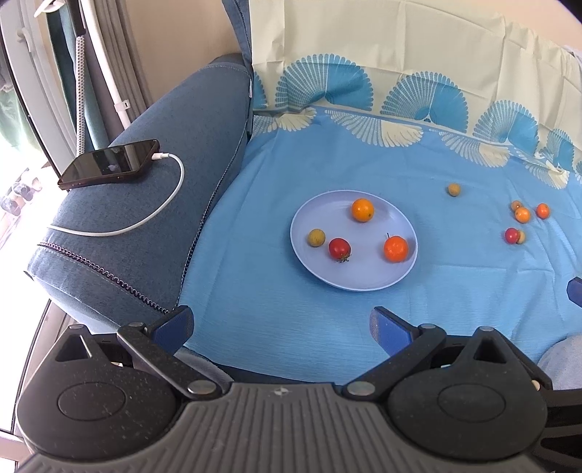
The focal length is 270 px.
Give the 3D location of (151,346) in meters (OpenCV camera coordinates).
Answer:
(-0.043, 0.034, 0.077)

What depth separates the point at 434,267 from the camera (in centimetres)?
37.4

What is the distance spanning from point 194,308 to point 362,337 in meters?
0.21

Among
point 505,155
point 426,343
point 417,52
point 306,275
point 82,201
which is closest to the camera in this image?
point 426,343

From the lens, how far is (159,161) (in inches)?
12.65

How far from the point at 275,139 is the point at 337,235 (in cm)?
30.0

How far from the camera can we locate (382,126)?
0.61m

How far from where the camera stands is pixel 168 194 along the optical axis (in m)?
0.31

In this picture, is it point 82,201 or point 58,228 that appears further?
point 82,201

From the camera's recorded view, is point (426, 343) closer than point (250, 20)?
Yes

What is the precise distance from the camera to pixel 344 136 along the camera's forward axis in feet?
1.94

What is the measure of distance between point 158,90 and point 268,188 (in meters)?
0.77

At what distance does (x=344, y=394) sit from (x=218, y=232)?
36.7cm

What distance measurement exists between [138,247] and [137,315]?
0.243 ft

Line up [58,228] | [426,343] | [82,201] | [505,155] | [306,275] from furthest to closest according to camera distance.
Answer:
[505,155]
[306,275]
[82,201]
[58,228]
[426,343]

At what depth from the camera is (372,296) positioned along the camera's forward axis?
0.35 metres

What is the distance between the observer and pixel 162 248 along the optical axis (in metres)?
0.30

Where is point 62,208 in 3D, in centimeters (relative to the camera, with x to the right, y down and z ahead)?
(-28.6, -4.5, 26.2)

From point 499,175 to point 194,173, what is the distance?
0.69 meters

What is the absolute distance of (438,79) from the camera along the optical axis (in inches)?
21.05

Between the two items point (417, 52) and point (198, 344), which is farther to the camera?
point (417, 52)

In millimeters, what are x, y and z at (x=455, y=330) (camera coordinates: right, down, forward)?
(239, 121, 308)

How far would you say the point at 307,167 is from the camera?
0.53 metres
